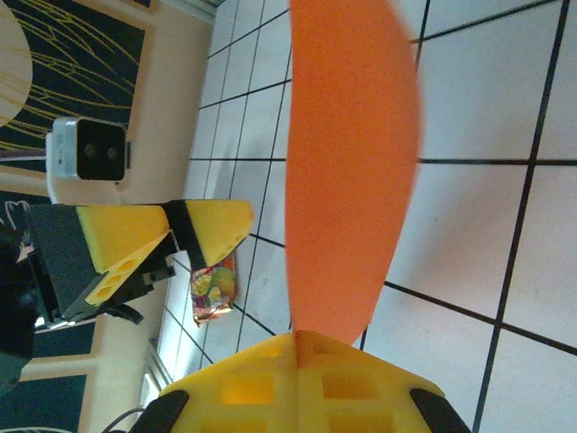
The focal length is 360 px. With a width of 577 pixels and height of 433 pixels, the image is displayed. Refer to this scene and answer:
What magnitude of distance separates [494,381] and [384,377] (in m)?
0.20

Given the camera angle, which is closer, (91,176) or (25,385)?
(91,176)

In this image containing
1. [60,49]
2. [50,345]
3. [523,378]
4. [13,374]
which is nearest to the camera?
[523,378]

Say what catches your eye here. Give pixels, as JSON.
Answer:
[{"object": "sheet", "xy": [347, 162]}]

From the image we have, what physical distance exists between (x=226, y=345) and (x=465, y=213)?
37.0 cm

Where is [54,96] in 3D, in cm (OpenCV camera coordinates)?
(-41.5, -22.1, 62.6)

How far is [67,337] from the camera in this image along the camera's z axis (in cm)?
69.1

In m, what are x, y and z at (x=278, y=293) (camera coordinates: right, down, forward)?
(-0.012, 0.084, 0.408)

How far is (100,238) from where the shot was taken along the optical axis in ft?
0.55

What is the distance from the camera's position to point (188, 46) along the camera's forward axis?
2.407ft

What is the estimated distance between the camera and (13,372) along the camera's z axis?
27.3 centimetres

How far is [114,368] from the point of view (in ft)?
2.46

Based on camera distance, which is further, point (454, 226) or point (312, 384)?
point (454, 226)

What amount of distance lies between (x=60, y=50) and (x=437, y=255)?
2.316ft

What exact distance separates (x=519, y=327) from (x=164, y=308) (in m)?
0.66

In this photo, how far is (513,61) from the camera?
228 millimetres

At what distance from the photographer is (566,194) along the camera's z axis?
0.20m

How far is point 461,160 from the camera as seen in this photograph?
0.25 m
